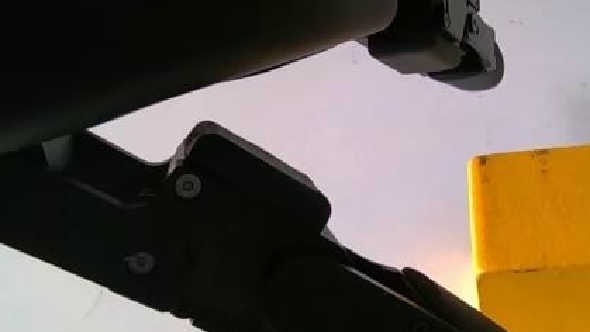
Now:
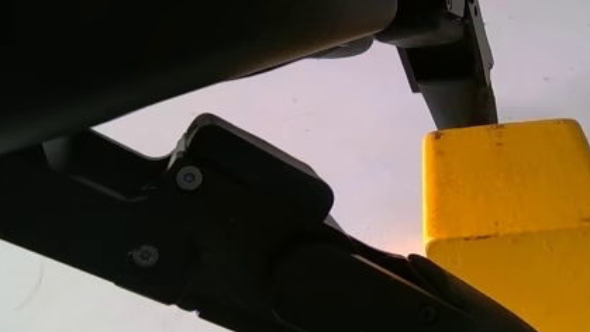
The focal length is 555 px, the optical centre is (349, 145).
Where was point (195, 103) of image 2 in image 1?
[233, 106]
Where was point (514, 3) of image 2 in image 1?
out of view
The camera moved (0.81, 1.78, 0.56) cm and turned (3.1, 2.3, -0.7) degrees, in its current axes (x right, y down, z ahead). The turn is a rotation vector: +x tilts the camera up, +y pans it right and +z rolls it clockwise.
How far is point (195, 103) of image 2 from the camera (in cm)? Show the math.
In image 1: (233, 106)
Lens distortion: small
Without the rotation = (233, 106) rotated by (-3.1, -2.3, 0.7) degrees = (210, 134)
Parallax in y = 134 − 103 = 31 px
Pixels from centre = 134 − 145 = -11 px
Depth = (focal length × move down − pixels from centre × move ahead) ÷ parallax = (555 × 1.78 − (-11) × 0.56) ÷ 31 = (987.9 − (-6.16)) ÷ 31 = 994.06 ÷ 31 = 32.1 cm
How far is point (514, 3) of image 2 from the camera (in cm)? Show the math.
In image 1: out of view, so can't triangulate
Estimated depth ≈ 34.3 cm
